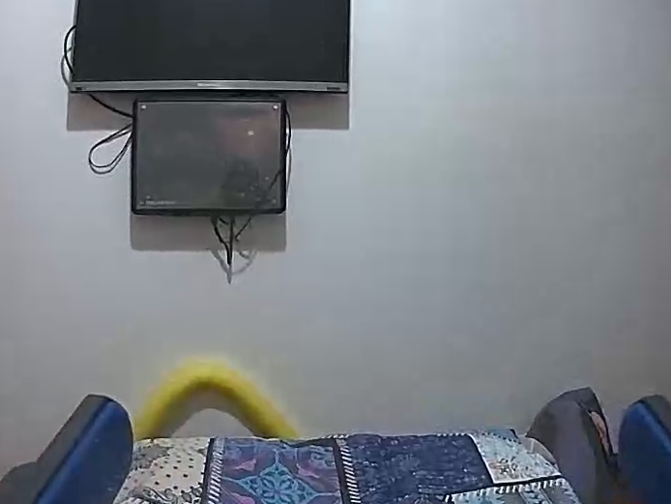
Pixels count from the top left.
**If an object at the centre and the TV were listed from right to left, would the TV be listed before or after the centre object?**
after

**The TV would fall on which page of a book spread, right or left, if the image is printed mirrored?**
right

